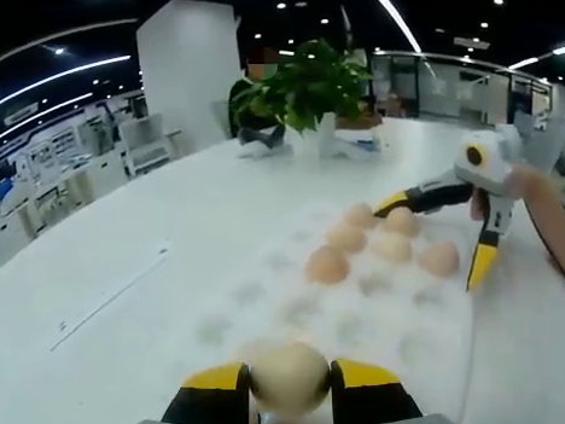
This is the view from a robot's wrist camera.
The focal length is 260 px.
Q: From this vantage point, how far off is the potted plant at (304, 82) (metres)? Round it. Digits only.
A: 0.58
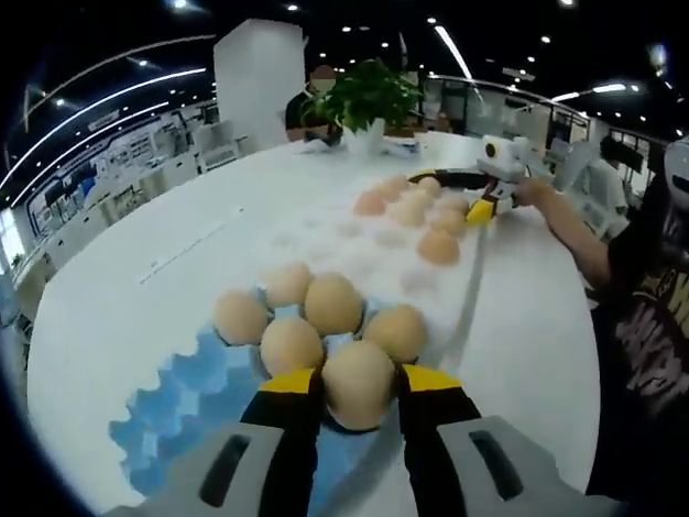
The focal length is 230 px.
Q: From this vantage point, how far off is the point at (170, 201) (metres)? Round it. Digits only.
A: 0.51
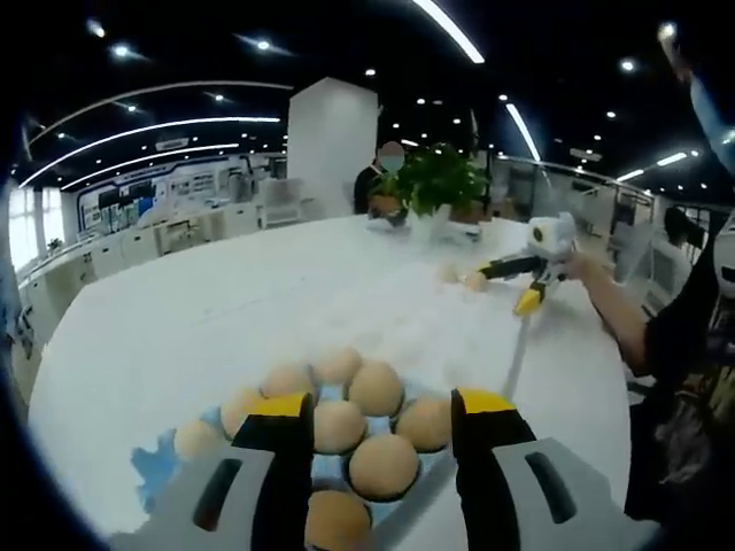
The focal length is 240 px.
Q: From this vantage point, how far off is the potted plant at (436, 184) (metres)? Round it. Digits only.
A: 0.68
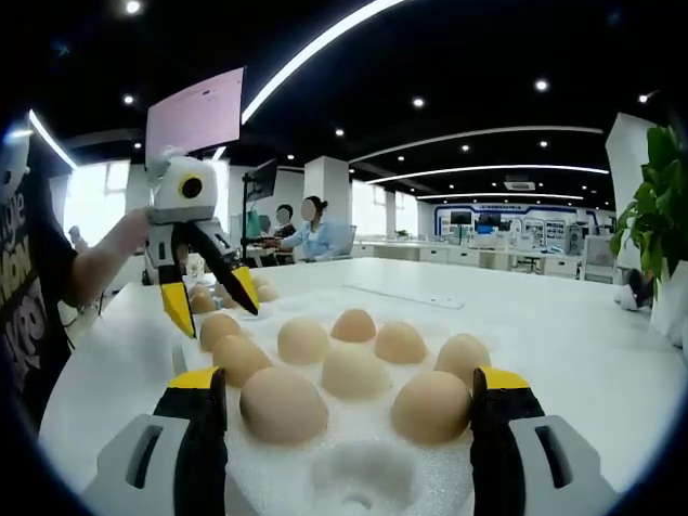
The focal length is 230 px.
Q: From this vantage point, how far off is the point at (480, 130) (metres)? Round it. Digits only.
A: 2.95
